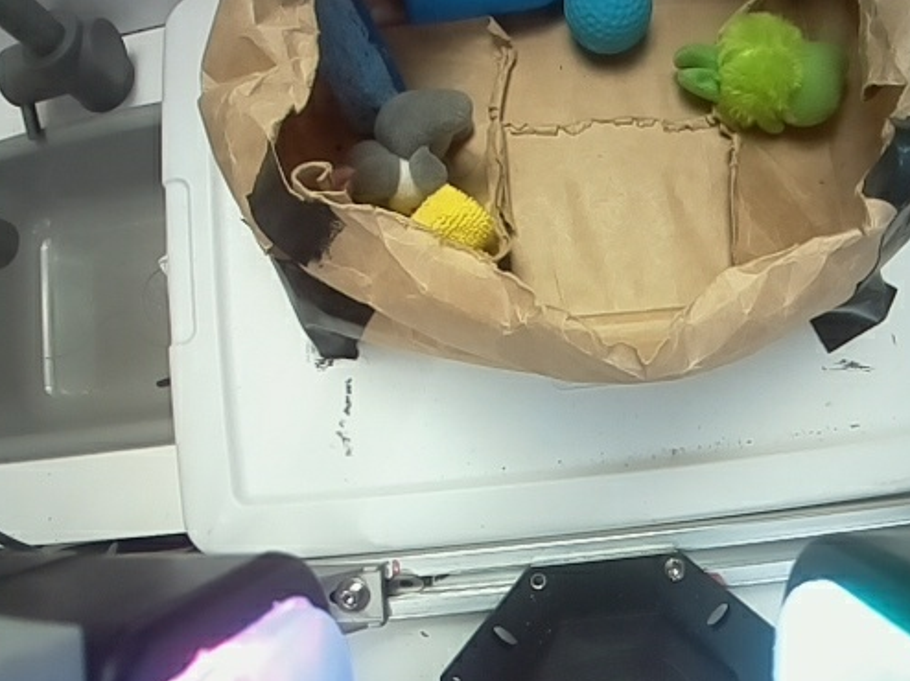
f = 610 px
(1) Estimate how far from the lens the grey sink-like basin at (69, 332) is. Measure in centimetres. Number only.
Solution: 34.6
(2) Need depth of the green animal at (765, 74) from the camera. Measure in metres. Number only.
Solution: 0.247
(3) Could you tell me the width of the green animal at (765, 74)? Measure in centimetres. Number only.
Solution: 6.5
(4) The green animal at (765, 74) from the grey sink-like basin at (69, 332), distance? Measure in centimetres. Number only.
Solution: 40.0
